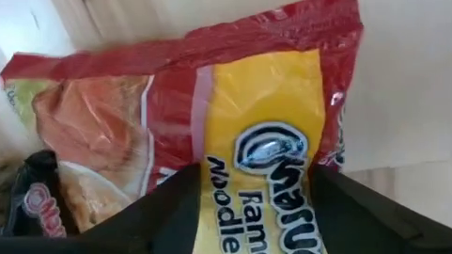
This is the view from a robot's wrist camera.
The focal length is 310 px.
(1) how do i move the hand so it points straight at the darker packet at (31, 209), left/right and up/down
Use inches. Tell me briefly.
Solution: I'd say 3.3 in to the left and 0.5 in down.
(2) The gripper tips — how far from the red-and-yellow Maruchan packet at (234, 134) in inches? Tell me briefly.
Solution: That's about 1.1 in.
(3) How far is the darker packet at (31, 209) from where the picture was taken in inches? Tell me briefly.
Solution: Roughly 4.4 in.
